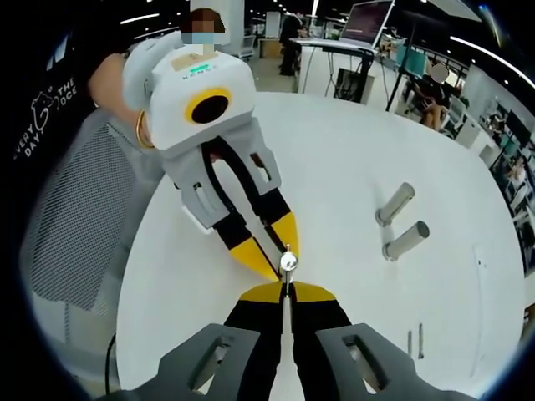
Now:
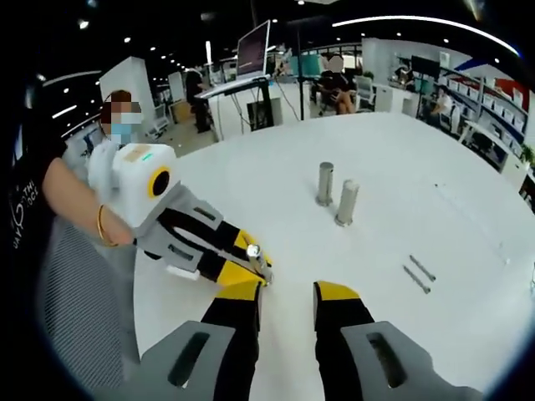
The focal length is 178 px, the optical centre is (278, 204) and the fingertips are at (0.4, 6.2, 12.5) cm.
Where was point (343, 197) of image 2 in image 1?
[407, 234]
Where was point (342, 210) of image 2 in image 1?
[397, 244]
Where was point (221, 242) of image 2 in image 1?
[260, 211]
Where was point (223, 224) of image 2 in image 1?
[275, 192]
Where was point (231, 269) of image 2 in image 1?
[252, 250]
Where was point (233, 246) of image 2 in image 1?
[270, 226]
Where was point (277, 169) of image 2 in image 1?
[352, 155]
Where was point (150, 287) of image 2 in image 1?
[164, 214]
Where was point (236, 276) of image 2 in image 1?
[255, 263]
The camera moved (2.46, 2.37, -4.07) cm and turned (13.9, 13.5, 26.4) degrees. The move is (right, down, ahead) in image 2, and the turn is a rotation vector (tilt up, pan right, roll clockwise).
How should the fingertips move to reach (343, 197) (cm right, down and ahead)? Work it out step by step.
Same point in image 1: (407, 234)
Lens distortion: too large to triangulate
Depth ≈ 20.5 cm
Right of the camera ≈ 7.9 cm
Down from the camera ≈ -0.8 cm
From the fingertips = (right, down, depth) - fingertips = (7.9, -0.8, 20.5) - (0.4, 6.2, 12.5) = (7.5, -7.0, 8.0) cm
Between the fingers? no
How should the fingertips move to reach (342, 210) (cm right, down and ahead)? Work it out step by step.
Same point in image 1: (397, 244)
Lens distortion: too large to triangulate
Depth ≈ 21.9 cm
Right of the camera ≈ 8.2 cm
Down from the camera ≈ 0.8 cm
From the fingertips = (right, down, depth) - fingertips = (8.2, 0.8, 21.9) - (0.4, 6.2, 12.5) = (7.8, -5.4, 9.4) cm
Between the fingers? no
